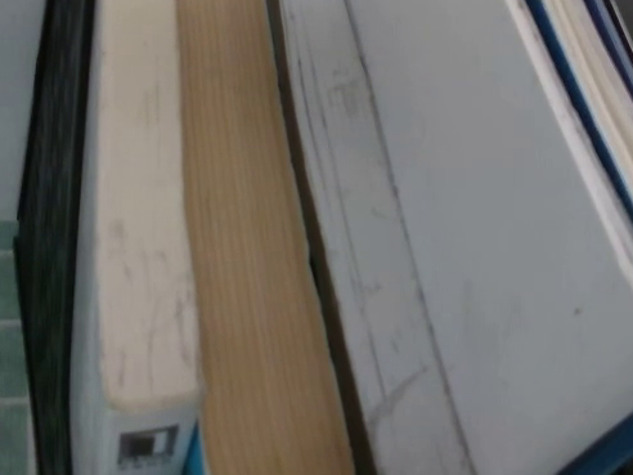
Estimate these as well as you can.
Q: How much is the distance from the surface at column 13, row 130 to the surface at column 17, row 440 (centimeters)? Spell it out.
A: fifteen centimetres
Q: How far back from the lens is the surface at column 13, row 130 (centimeters)? Spell it out.
A: thirty-eight centimetres
Q: Camera-to-surface at column 28, row 81 range (centimeters)? Spell it out.
A: thirty-five centimetres
Q: does the surface at column 13, row 62 sit further than 50 centimetres away from the lens
Answer yes or no.
A: no
Q: Can you tell how far the surface at column 17, row 440 is from the camera (centimeters)? Spell it out.
A: thirty-seven centimetres
